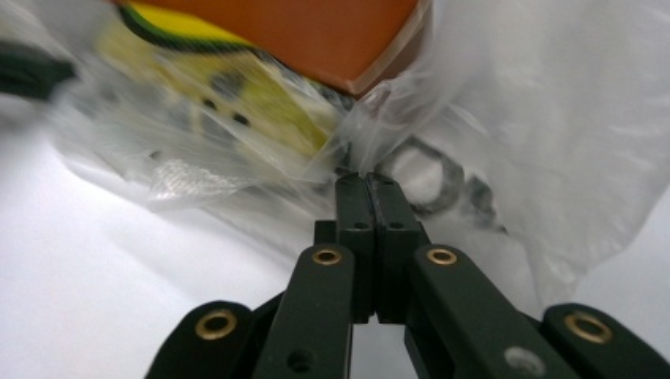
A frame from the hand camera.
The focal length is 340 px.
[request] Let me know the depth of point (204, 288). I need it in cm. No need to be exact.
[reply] 13 cm, roughly.
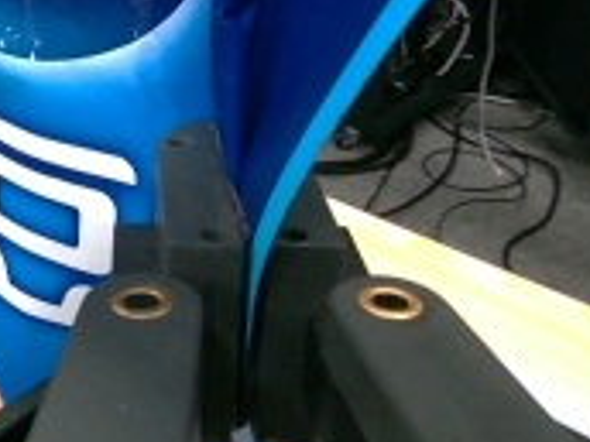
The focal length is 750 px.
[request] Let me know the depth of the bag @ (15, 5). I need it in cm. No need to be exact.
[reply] 12 cm, roughly.
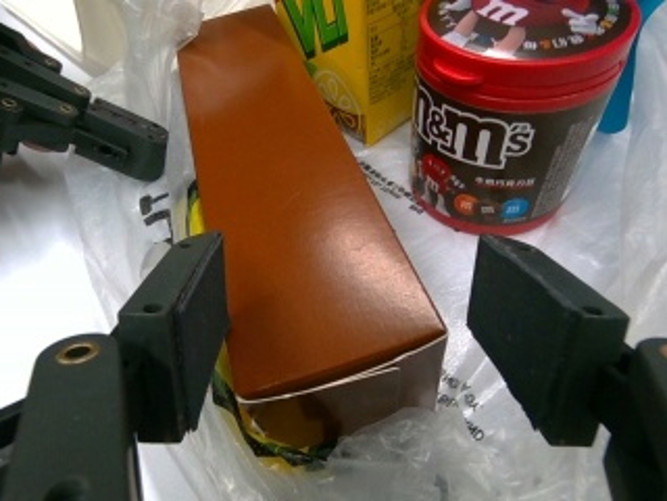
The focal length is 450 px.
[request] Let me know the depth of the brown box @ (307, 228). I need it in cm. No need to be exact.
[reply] 12 cm, roughly.
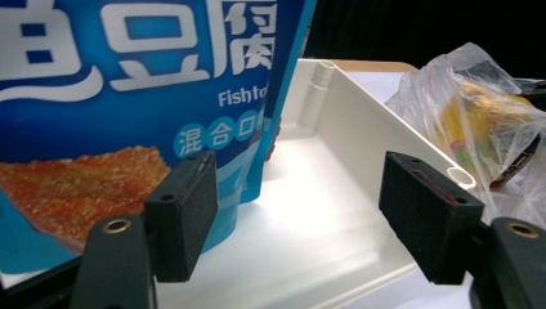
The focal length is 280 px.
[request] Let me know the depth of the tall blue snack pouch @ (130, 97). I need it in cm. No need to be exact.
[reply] 10 cm, roughly.
